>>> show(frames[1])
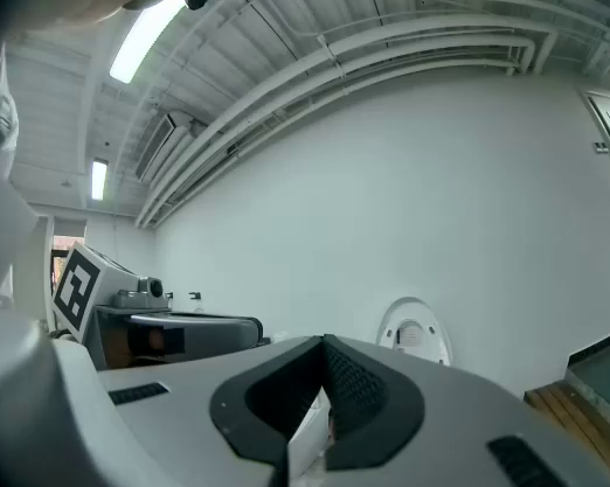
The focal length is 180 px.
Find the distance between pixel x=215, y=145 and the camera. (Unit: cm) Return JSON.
{"value_cm": 161}
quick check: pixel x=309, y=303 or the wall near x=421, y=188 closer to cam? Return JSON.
{"value": "wall near x=421, y=188"}
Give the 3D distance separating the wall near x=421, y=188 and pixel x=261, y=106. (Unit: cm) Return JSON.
{"value_cm": 139}
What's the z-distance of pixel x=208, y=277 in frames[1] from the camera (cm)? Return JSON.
{"value_cm": 206}
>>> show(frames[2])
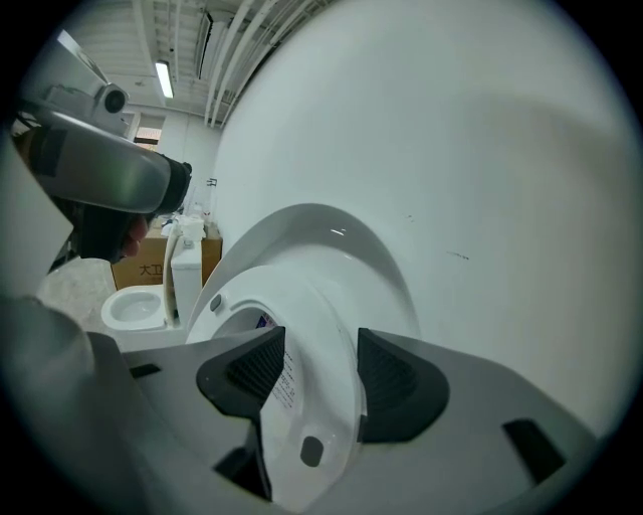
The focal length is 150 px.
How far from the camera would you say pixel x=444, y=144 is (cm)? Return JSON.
{"value_cm": 12}
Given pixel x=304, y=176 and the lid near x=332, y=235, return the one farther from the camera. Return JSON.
{"value": "pixel x=304, y=176"}
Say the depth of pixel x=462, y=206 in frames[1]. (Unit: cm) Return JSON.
{"value_cm": 80}
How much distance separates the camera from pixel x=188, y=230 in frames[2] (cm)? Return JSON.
{"value_cm": 62}
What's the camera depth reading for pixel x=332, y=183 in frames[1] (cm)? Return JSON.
{"value_cm": 127}
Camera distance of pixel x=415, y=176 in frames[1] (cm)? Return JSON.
{"value_cm": 96}
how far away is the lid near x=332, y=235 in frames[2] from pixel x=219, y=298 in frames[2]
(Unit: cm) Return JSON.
{"value_cm": 17}
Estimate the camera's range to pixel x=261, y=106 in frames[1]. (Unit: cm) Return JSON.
{"value_cm": 128}
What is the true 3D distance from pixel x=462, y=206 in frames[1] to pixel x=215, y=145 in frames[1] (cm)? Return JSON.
{"value_cm": 214}
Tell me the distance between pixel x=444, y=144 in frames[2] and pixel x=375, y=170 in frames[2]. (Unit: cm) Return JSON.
{"value_cm": 9}
